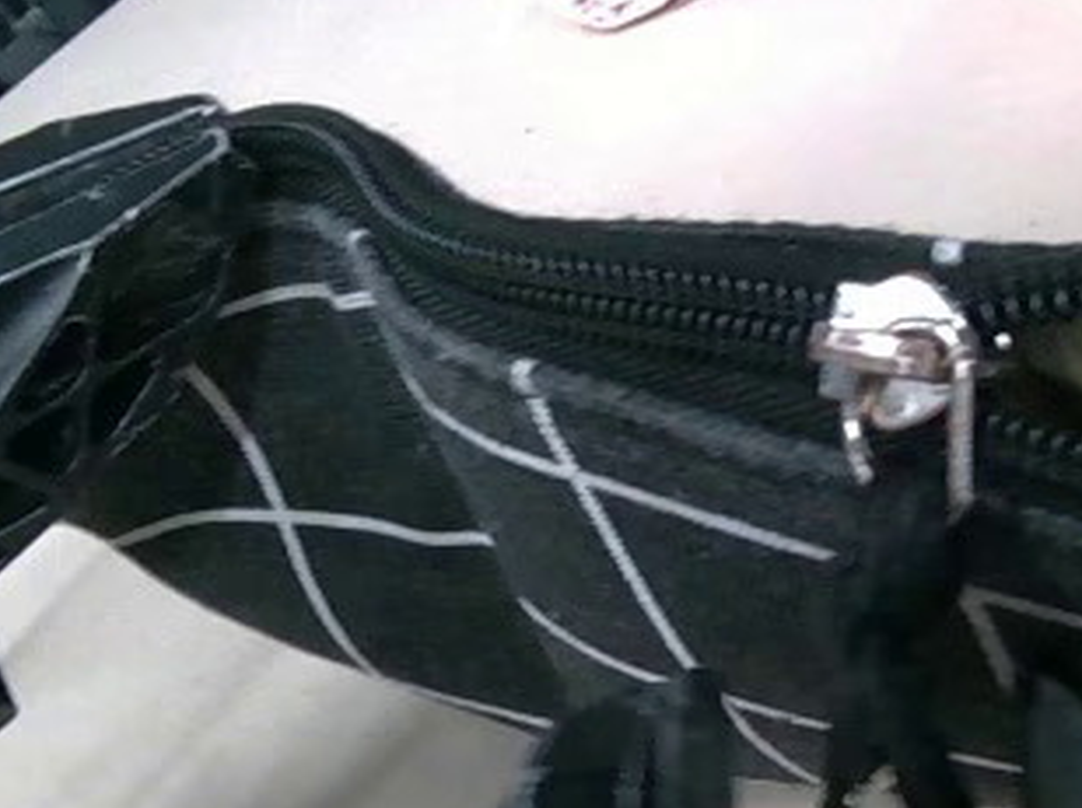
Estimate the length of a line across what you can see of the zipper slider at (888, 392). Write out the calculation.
Actual size ≈ 1.0 cm
Edge pixels: (825, 389), (975, 397)
Size in pixels = √((975 − 825)² + (397 − 389)²) = 150 px
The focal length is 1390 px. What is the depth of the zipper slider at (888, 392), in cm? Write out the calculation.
Depth = focal length × actual size / size in pixels = 1390 × 1.0 / 150 = 9.3 cm
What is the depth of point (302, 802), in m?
0.239
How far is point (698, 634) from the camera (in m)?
0.121
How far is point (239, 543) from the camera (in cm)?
17.7
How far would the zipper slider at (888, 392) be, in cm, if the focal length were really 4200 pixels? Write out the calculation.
Depth = focal length × actual size / size in pixels = 4200 × 1.0 / 150 = 28.0 cm
